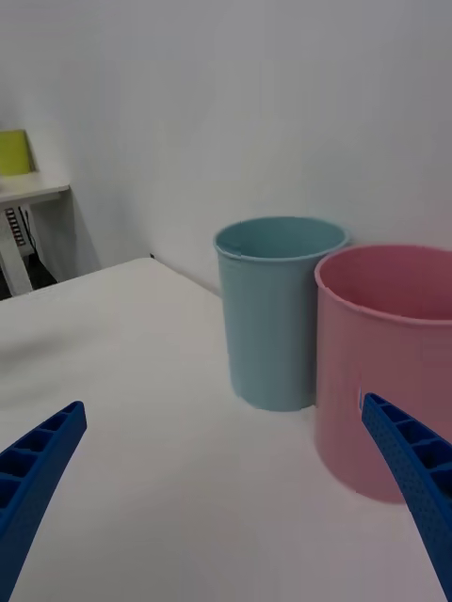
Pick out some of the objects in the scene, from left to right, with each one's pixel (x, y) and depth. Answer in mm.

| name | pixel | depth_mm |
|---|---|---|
| light blue plastic bin | [266, 265] | 390 |
| pink plastic bin | [385, 311] | 422 |

